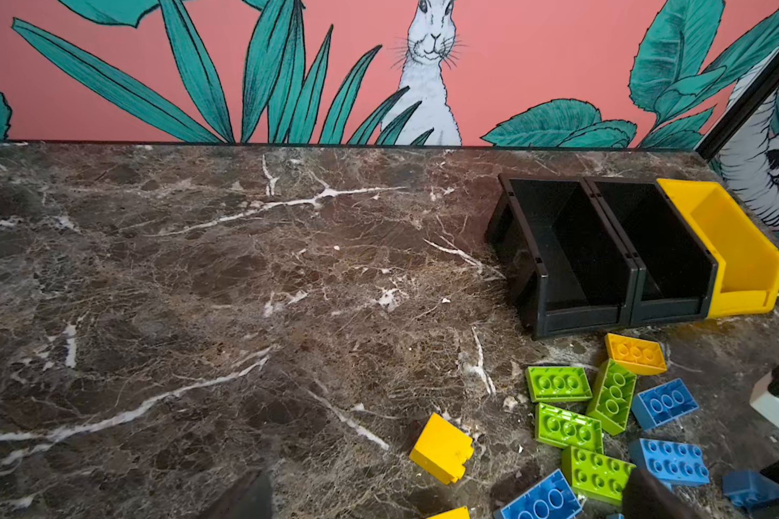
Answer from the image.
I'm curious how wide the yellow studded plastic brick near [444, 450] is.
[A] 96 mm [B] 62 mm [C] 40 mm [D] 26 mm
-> C
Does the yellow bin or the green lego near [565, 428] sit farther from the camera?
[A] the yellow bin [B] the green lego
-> A
